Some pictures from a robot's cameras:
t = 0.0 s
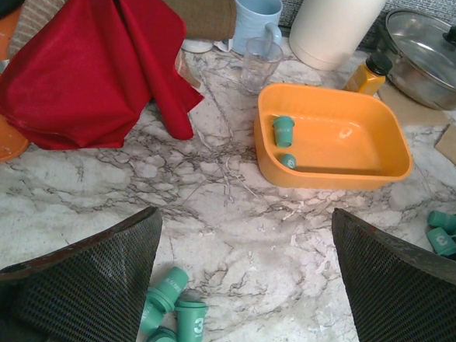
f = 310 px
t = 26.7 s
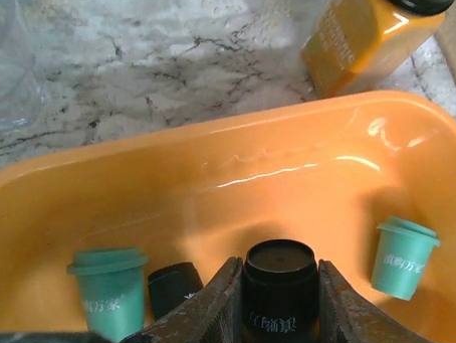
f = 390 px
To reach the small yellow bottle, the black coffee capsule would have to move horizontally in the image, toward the right.
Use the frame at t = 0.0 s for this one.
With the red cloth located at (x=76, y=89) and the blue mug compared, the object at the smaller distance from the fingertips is the red cloth.
